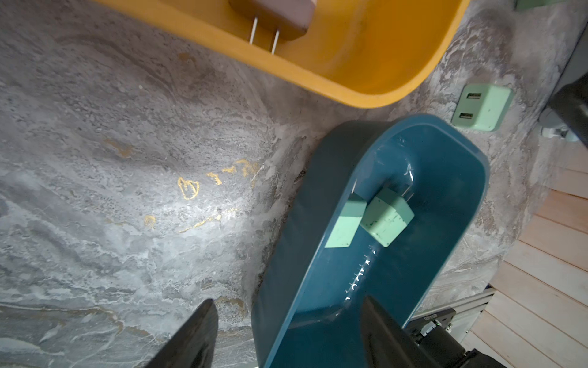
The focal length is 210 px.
> Do the fingers need to come up or go down in the wrist cam's view to aim at the dark blue plastic storage bin at pixel (413, 152)?
Up.
> What's the distance between the gripper's fingertips and the mint green plug at pixel (389, 215)? Roughly is fine.
Roughly 14 centimetres.
> Camera view: the dark blue plastic storage bin at pixel (413, 152) left or right of the gripper?
Right.
> How far must I push the gripper forward so the fingertips line up with the dark blue plastic storage bin at pixel (413, 152)? Roughly is fine.
Roughly 13 centimetres.
